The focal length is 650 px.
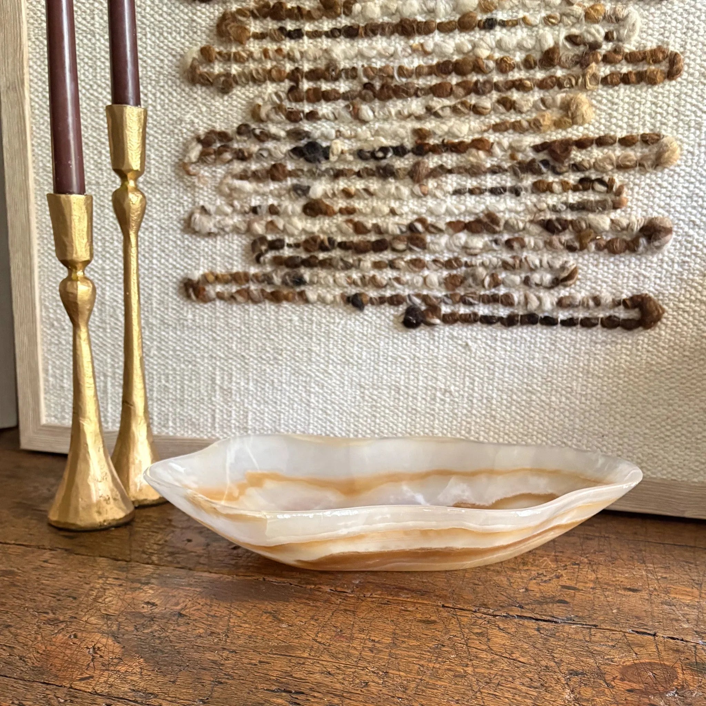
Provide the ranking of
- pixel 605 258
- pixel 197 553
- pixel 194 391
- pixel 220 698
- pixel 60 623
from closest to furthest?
pixel 220 698
pixel 60 623
pixel 197 553
pixel 605 258
pixel 194 391

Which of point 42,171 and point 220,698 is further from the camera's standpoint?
point 42,171

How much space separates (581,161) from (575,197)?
0.09ft

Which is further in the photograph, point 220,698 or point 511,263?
point 511,263

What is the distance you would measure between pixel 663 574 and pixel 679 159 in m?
0.31

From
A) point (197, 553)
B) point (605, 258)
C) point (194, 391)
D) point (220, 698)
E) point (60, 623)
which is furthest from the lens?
point (194, 391)

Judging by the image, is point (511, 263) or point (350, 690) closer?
point (350, 690)

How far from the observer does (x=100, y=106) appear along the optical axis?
609 mm

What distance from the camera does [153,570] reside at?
0.42 metres

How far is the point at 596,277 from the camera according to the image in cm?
53

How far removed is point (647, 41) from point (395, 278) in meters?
0.26

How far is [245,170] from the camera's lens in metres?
0.58

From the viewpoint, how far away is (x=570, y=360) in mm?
542

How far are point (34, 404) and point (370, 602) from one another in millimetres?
438

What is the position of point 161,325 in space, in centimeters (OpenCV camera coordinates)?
(-18, -3, 62)

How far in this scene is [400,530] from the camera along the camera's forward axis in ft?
1.22

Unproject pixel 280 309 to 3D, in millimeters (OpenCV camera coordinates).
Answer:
(-66, -40, 597)

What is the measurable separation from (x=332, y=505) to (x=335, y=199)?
0.86 feet

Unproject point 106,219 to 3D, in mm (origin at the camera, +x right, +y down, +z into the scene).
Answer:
(-234, -127, 622)

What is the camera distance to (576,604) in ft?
1.26

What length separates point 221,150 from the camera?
0.58 meters

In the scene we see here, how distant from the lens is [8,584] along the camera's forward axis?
398mm

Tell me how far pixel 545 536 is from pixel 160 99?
1.61 feet
